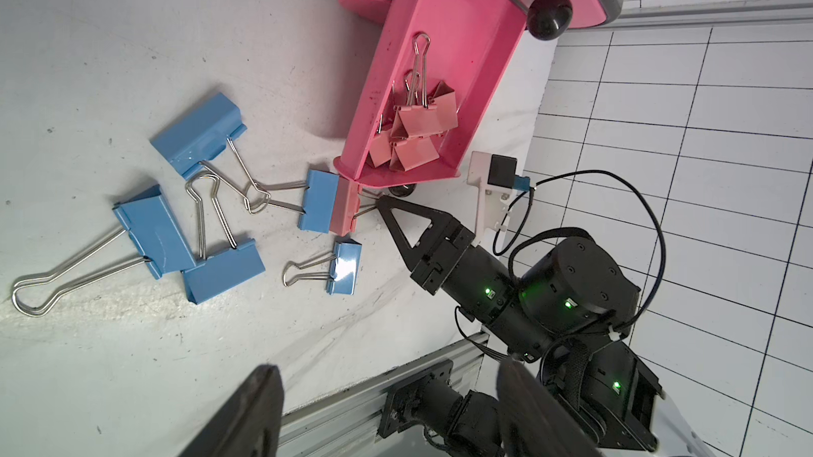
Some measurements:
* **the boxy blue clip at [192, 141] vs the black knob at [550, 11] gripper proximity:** the boxy blue clip
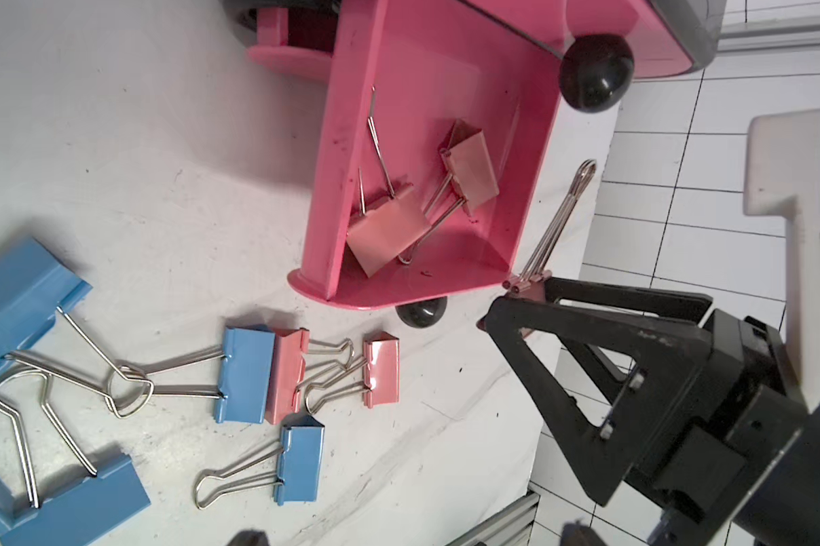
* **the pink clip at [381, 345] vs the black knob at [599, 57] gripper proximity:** the black knob
